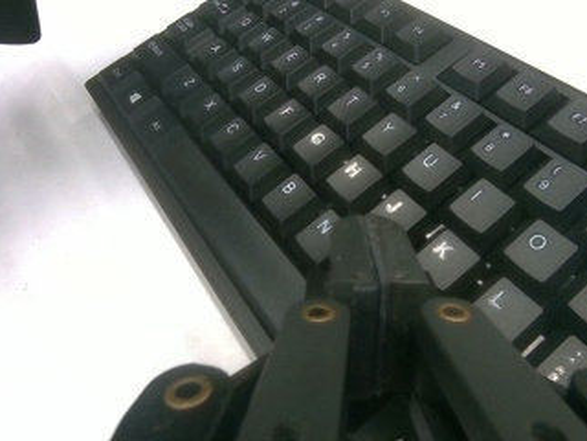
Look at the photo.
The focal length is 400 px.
The distance between the lens and the spot at pixel (88,225) is 17.1 centimetres.
As far as I can tell, the keyboard at (452,146) is 12.0 centimetres from the camera.
Of the spot at pixel (521,331) and the spot at pixel (435,197), the one farther from the camera is the spot at pixel (435,197).
In this photo, of the spot at pixel (2,169) and the spot at pixel (164,359), the one closer to the camera is the spot at pixel (164,359).
The distance separating the spot at pixel (567,193) and the keyboard at (452,146) is roughly 3.5 centimetres.
The direct distance between the spot at pixel (435,197) and the spot at pixel (88,225) works out to 13.8 centimetres.
